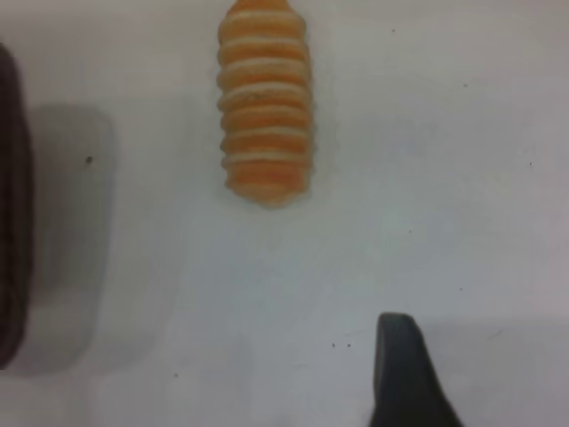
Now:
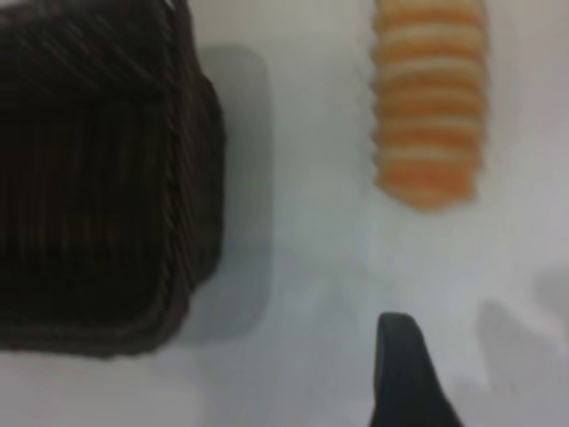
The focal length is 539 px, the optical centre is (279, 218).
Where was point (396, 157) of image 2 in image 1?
[241, 161]
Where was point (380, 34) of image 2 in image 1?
[224, 65]
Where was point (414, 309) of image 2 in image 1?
[267, 291]
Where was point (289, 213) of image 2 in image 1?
[155, 222]
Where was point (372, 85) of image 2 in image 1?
[219, 106]
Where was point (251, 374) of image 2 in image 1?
[124, 372]
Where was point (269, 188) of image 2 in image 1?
[136, 200]
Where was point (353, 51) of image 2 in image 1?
[204, 82]
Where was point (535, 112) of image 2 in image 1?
[349, 126]
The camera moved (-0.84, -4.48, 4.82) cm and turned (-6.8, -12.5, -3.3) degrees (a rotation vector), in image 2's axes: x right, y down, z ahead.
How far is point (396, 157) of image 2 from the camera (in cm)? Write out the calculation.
Match in image 1: (241, 161)
Lens distortion: small
Without the rotation = (241, 161) rotated by (6.8, 12.5, 3.3) degrees = (365, 95)
Shift in y = 95 - 157 = -62 px
Pixels from centre = 95 - 218 = -123 px
Depth = (focal length × move down - pixels from centre × move ahead) / shift = (539 × (-4.48) - (-123) × 4.82) / (-62) = (-2414.72 - (-592.86)) / (-62) = -1821.86 / (-62) = 29.4 cm
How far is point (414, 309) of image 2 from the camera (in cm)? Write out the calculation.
Match in image 1: (267, 291)
Lens distortion: small
Without the rotation = (267, 291) rotated by (6.8, 12.5, 3.3) degrees = (383, 230)
Shift in y = 230 - 309 = -79 px
Pixels from centre = 230 - 218 = 12 px
Depth = (focal length × move down - pixels from centre × move ahead) / shift = (539 × (-4.48) - 12 × 4.82) / (-79) = (-2414.72 - 57.84) / (-79) = -2472.56 / (-79) = 31.3 cm
